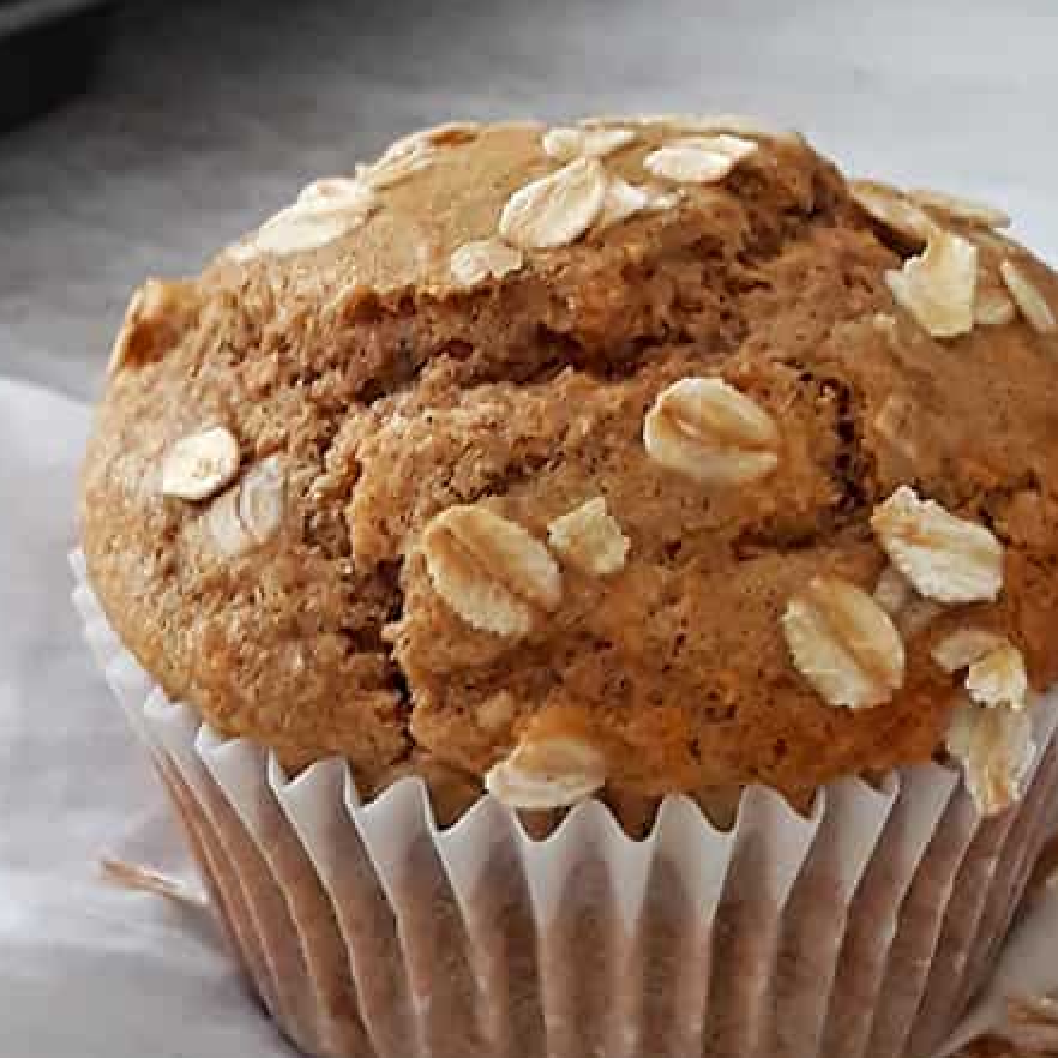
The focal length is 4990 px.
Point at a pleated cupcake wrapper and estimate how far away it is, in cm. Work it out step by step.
Location: (608, 936)
Endpoints: (221, 912), (992, 951)
Size in pixels = √((992 − 221)² + (951 − 912)²) = 772 px
Actual size ≈ 5.4 cm
Depth = focal length × actual size ÷ size in pixels = 4990 × 5.4 ÷ 772 = 34.9 cm
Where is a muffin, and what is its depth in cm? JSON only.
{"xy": [620, 617], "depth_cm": 33.7}
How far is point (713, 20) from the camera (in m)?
0.563
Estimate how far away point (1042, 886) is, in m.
0.367
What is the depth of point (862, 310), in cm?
35.3
